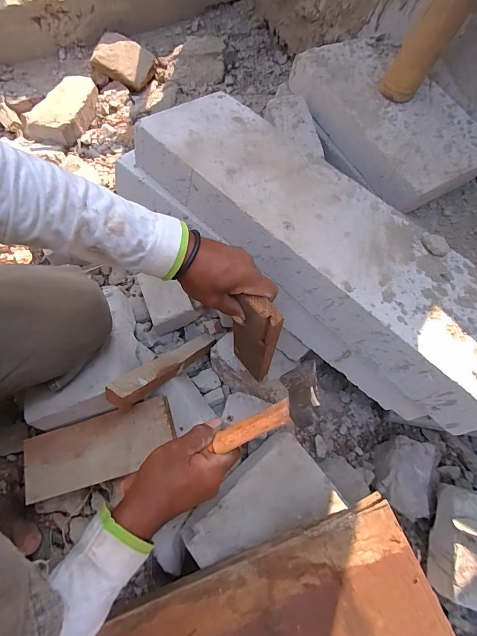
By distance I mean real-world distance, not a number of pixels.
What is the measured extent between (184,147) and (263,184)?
13.1cm

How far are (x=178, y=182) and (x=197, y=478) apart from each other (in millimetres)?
404

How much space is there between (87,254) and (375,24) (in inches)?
33.21

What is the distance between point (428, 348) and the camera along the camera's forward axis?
41.5 centimetres

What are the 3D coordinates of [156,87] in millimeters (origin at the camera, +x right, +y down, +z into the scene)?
(-245, -685, 919)

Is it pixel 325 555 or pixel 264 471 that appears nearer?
pixel 325 555

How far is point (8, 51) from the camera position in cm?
81.5

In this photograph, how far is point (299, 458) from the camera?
516 mm

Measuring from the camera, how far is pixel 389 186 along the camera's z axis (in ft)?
2.06

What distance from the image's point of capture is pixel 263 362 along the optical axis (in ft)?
1.68

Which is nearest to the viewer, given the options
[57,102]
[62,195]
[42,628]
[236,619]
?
[42,628]

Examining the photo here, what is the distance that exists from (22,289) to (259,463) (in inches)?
15.61

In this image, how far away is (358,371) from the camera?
51.6 centimetres

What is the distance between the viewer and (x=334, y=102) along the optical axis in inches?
25.72

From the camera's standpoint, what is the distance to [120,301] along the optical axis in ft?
1.93

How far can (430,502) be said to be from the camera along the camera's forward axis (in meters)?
0.58

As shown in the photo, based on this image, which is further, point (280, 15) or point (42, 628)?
point (280, 15)

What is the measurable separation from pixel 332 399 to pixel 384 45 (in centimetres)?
74.4

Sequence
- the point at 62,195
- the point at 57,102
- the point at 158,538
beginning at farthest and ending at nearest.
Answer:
the point at 57,102 → the point at 158,538 → the point at 62,195

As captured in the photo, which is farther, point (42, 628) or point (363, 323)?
point (363, 323)

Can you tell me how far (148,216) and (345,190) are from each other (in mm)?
329

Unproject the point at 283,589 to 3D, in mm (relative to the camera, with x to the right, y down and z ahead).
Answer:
(48, 308, 435)

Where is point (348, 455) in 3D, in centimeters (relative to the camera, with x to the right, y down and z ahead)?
(18.5, 22.9, 63.6)
